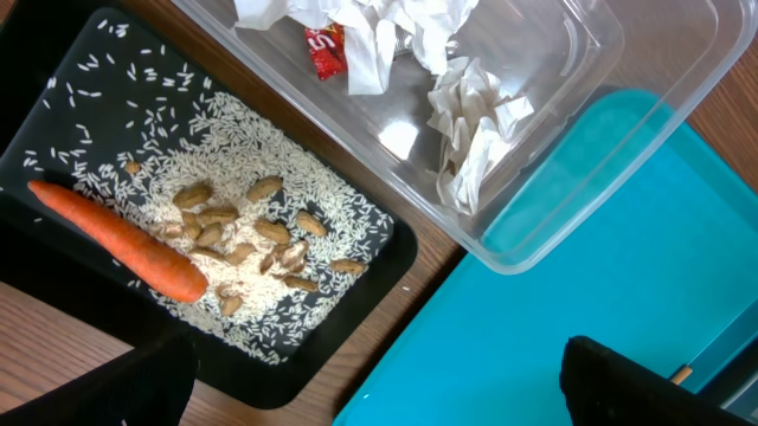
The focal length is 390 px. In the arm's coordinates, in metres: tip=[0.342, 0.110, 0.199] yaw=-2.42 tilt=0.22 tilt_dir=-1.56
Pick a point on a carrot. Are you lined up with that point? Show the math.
Carrot: at (154, 260)
Going straight down, the gripper lands at: (339, 182)
Gap right in the picture ≈ -0.131 m
Gap up in the picture ≈ -0.049 m
Picture right, in the arm's axes = (cos(yaw), sin(yaw)) = (cos(-2.42), sin(-2.42)) = (-0.751, -0.661)
Picture up, in the arm's axes = (-sin(yaw), cos(yaw)) = (0.661, -0.751)
Move = gap right · picture right + gap up · picture up = -0.131 · (-0.751, -0.661) + (-0.049) · (0.661, -0.751) = (0.066, 0.123) m
New position = tip + move = (0.342, 0.110) + (0.066, 0.123) = (0.408, 0.233) m
Distance to move = √(0.066² + 0.123²) = 0.140 m
Lined up (within 0.02 m)? 0.140 ≥ 0.02, so no
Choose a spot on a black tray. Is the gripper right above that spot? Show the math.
Black tray: at (56, 266)
Going straight down, the gripper lands at: (339, 182)
Gap right in the picture ≈ -0.203 m
Gap up in the picture ≈ -0.056 m
Picture right, in the arm's axes = (cos(yaw), sin(yaw)) = (cos(-2.42), sin(-2.42)) = (-0.751, -0.661)
Picture up, in the arm's axes = (-sin(yaw), cos(yaw)) = (0.661, -0.751)
Move = gap right · picture right + gap up · picture up = -0.203 · (-0.751, -0.661) + (-0.056) · (0.661, -0.751) = (0.115, 0.176) m
New position = tip + move = (0.342, 0.110) + (0.115, 0.176) = (0.457, 0.286) m
Distance to move = √(0.115² + 0.176²) = 0.210 m
Lined up (within 0.02 m)? 0.210 ≥ 0.02, so no
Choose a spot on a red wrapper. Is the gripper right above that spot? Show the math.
Red wrapper: at (325, 39)
Going straight down, the gripper lands at: (339, 182)
Gap right in the picture ≈ -0.009 m
Gap up in the picture ≈ 0.093 m
Picture right, in the arm's axes = (cos(yaw), sin(yaw)) = (cos(-2.42), sin(-2.42)) = (-0.751, -0.661)
Picture up, in the arm's axes = (-sin(yaw), cos(yaw)) = (0.661, -0.751)
Move = gap right · picture right + gap up · picture up = -0.009 · (-0.751, -0.661) + 0.093 · (0.661, -0.751) = (0.068, -0.064) m
New position = tip + move = (0.342, 0.110) + (0.068, -0.064) = (0.410, 0.046) m
Distance to move = √(0.068² + (-0.064)²) = 0.093 m
Lined up (within 0.02 m)? 0.093 ≥ 0.02, so no
